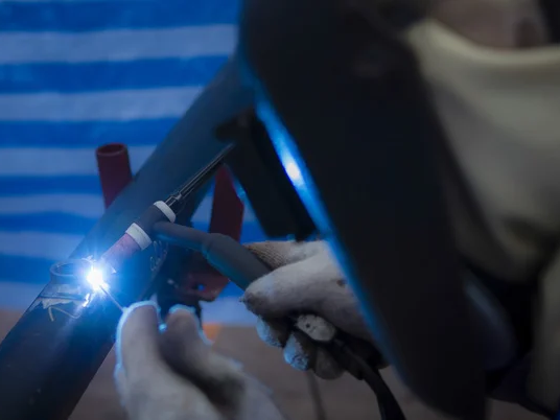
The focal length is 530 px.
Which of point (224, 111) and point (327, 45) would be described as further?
point (224, 111)

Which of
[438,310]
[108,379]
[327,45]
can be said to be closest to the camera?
[327,45]

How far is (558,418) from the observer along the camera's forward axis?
330 mm

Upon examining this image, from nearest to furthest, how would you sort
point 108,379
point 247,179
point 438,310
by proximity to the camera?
point 438,310, point 247,179, point 108,379

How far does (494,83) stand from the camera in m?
0.27

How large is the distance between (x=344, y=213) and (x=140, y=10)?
3.14ft

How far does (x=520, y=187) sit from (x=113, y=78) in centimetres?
102

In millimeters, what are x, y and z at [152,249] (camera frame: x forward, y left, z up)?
(637, 153, -47)

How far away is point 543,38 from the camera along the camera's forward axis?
0.29 meters

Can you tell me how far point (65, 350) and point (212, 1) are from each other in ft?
2.55

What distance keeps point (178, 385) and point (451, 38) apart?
314mm

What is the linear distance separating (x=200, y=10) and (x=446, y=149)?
0.90m

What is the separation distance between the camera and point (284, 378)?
1018 mm

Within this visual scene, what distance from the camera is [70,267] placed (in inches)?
22.3

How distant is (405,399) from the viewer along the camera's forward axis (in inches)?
34.1

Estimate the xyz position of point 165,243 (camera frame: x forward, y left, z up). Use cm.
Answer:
(62, 13, -4)

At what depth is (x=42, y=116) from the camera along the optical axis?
1188 millimetres

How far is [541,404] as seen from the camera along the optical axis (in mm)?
358

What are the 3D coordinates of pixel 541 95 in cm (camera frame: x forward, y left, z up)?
(27, -14, 6)

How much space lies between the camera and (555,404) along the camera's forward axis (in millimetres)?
341

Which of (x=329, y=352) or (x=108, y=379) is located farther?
(x=108, y=379)

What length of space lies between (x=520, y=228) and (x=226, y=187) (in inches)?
24.3

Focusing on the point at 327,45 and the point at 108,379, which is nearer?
the point at 327,45
